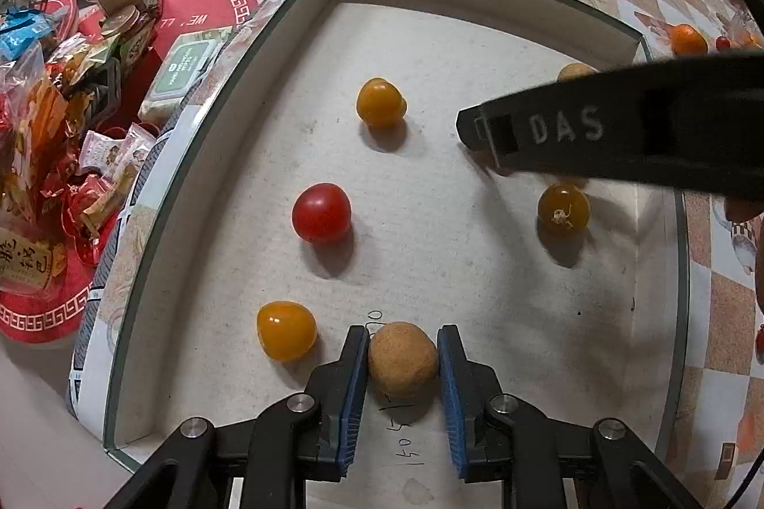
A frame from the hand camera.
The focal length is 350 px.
1. In this image, is the brown fruit located at x=401, y=351 narrower than 1 cm?
Nope.
2. How wide does the red tomato located at x=321, y=211 measure? Use centimetres.
2.1
3. I need to know which is nearer the camera, the brown fruit located at x=401, y=351 or the white tray.
brown fruit
